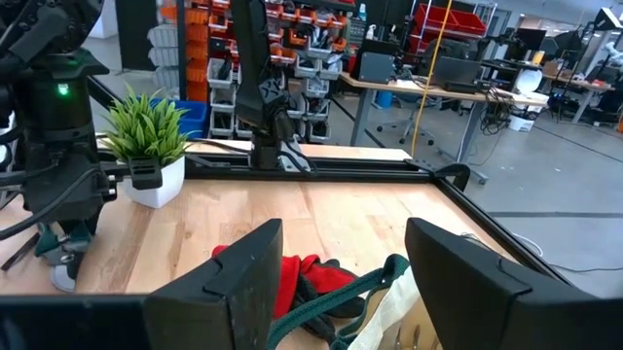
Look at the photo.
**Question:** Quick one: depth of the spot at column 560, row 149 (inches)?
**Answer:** 165.2 in

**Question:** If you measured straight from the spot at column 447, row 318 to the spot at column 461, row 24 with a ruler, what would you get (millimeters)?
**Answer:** 5296 mm

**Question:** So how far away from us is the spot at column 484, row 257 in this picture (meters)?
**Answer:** 0.074 m

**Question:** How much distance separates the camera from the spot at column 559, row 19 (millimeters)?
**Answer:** 4888 mm

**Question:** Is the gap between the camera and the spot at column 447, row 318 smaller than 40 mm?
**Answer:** no

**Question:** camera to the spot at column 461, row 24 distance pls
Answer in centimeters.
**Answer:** 444.1 cm

